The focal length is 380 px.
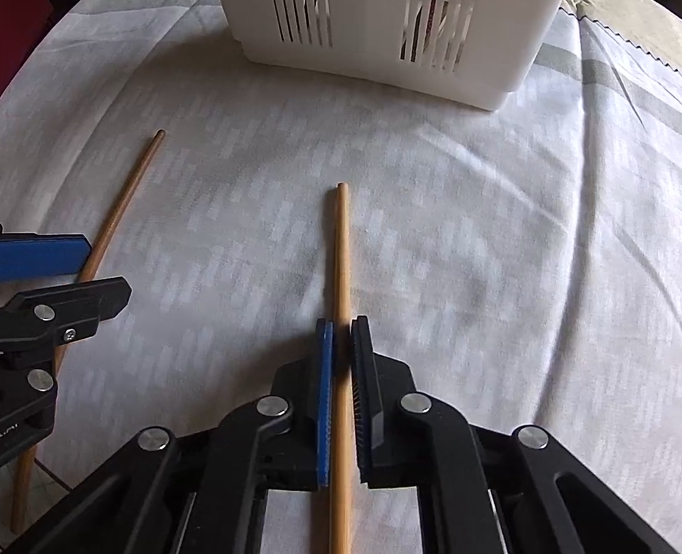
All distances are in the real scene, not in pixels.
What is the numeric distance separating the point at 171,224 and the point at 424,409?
0.397ft

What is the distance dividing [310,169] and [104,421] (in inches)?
5.36

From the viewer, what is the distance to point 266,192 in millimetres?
146

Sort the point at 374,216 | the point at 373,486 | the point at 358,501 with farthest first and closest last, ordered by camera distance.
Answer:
the point at 374,216, the point at 358,501, the point at 373,486

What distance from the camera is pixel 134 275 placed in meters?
0.140

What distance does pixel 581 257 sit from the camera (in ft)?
0.439

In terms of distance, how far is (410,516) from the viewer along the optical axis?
11.5cm

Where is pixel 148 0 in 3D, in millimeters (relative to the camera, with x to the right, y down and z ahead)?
(-139, -194, 190)

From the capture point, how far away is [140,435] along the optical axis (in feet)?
0.224

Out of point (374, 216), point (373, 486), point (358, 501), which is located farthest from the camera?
point (374, 216)

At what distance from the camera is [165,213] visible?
0.481ft

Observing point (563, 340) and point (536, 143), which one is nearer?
point (563, 340)

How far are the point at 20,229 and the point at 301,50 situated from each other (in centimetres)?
17.5

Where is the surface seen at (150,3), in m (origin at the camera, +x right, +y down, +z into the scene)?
(-0.135, -0.188, 0.189)

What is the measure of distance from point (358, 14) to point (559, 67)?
0.122 meters

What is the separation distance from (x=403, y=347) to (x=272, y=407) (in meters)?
0.062

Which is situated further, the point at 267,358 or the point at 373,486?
the point at 267,358

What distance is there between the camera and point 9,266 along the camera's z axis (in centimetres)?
10.1

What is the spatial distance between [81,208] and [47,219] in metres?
0.025

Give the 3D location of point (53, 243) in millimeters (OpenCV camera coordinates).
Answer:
(-116, -10, 120)

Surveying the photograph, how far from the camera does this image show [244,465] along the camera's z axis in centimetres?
6.4

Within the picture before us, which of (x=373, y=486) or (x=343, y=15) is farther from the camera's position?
(x=343, y=15)

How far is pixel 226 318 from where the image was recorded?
135 millimetres
